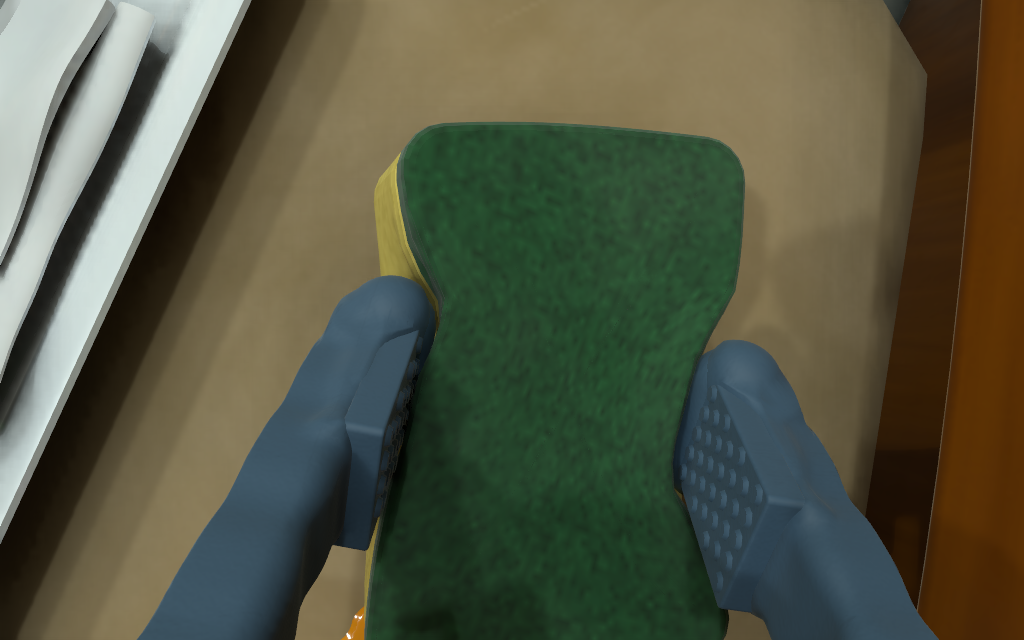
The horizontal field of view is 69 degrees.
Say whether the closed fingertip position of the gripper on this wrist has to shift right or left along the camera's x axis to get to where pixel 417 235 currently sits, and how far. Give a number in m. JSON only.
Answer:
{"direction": "left", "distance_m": 0.023}

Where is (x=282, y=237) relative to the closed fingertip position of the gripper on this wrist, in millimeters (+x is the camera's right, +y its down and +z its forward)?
(-62, -31, 42)

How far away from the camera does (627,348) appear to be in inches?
5.11

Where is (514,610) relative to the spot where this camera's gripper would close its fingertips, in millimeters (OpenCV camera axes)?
(-7, 37, -11)

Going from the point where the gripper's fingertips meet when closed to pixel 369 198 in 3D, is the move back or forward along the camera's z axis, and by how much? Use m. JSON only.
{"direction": "forward", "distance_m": 0.046}

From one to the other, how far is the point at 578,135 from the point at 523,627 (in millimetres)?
84

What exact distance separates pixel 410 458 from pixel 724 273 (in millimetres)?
64

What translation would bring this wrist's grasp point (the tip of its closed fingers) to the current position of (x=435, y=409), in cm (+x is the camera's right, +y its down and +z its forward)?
(-2.0, 0.3, -1.5)

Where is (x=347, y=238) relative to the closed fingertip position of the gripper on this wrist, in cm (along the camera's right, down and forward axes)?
(-4.8, -3.1, 4.5)

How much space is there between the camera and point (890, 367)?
1.533 ft

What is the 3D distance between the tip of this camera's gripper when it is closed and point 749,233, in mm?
91

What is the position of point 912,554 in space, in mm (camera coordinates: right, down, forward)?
(205, 120, 381)

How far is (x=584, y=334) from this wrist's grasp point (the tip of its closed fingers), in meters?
0.01

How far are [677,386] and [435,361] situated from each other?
4.2cm

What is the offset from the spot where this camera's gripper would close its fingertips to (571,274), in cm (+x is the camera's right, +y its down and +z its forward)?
(0.2, -1.9, -0.7)

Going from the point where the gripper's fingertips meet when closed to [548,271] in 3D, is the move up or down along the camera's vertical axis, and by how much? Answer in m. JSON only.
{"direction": "up", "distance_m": 0.020}

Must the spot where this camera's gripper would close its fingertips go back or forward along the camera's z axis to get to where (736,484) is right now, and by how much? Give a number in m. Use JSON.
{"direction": "back", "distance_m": 0.027}

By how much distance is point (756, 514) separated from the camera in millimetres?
102

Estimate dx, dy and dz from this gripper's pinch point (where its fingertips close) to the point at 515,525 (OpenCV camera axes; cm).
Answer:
(-0.7, 2.3, -1.0)

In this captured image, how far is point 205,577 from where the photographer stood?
0.237 feet
